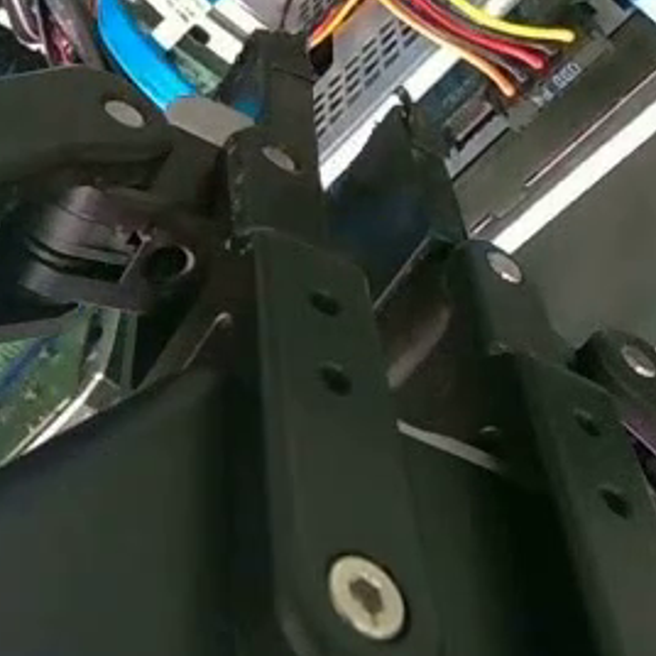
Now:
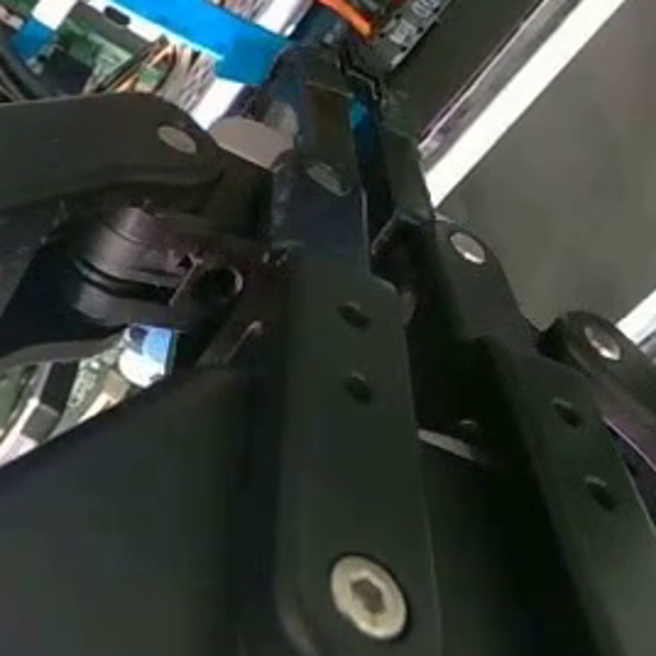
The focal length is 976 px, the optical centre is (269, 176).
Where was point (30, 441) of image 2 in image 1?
[91, 412]
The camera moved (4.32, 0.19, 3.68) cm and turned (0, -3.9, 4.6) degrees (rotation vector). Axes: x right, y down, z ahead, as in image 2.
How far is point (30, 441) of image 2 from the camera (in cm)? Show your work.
In image 1: (91, 412)
Lens distortion: small
With the camera's turn undone = (91, 412) rotated by (0, 3.9, -4.6) degrees = (178, 421)
Disparity in x = 178 - 30 = 148 px
Pixels from centre = 178 - 269 = -91 px
Depth = (focal length * move right - pixels from centre * move ahead) / disparity = (976 * 4.32 - (-91) * 3.68) / 148 = (4216.32 - (-334.88)) / 148 = 4551.2 / 148 = 30.8 cm
